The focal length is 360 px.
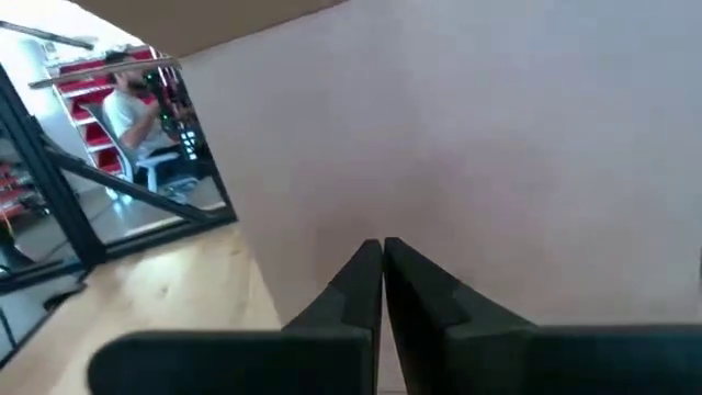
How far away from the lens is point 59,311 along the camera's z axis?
55.1 centimetres

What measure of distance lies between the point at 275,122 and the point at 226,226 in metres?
0.597

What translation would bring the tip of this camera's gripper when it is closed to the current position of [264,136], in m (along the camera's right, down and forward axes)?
(-0.048, -0.046, 0.049)

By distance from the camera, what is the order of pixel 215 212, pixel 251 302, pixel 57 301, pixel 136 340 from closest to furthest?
1. pixel 136 340
2. pixel 251 302
3. pixel 57 301
4. pixel 215 212

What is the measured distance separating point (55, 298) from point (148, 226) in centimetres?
20.8

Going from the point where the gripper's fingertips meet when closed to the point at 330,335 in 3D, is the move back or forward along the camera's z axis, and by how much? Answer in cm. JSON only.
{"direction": "back", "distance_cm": 7.5}

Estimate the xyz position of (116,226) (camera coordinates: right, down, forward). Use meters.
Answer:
(-0.497, 0.060, 0.753)

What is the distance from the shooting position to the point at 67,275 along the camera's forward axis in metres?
0.674

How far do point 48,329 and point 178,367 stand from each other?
65.2cm

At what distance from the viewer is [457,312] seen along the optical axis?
2.48 inches

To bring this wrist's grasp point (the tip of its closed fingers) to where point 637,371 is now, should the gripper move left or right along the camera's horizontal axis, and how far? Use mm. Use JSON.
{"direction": "right", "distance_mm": 18}

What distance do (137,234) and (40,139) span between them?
0.237 m

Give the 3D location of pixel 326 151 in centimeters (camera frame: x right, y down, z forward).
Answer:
(-1.1, -2.1, 16.0)

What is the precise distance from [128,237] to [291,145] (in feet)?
2.366

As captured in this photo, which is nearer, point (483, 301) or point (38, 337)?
point (483, 301)

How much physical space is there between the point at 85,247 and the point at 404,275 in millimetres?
798

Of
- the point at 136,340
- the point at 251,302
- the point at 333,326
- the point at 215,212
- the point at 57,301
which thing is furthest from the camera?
the point at 215,212

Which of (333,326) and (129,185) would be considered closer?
(333,326)

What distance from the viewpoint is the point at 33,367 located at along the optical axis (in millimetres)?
429

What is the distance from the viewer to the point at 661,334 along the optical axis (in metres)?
0.035

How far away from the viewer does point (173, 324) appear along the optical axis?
43.9 cm

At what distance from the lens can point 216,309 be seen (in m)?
0.446

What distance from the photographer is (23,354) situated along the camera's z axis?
0.460m

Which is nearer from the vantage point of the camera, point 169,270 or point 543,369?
point 543,369

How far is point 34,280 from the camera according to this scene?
0.681 metres

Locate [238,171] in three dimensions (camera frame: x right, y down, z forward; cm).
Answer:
(-5.1, -1.2, 16.2)

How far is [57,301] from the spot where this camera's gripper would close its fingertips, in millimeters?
701
